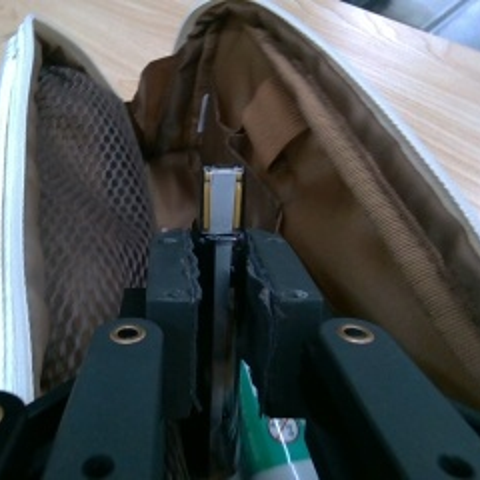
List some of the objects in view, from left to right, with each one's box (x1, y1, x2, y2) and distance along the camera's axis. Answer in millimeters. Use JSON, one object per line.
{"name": "black plastic object", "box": [42, 318, 166, 480], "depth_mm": 65}
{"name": "black plastic object", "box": [146, 230, 202, 418], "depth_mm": 96}
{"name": "black plastic object", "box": [242, 230, 330, 418], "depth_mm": 91}

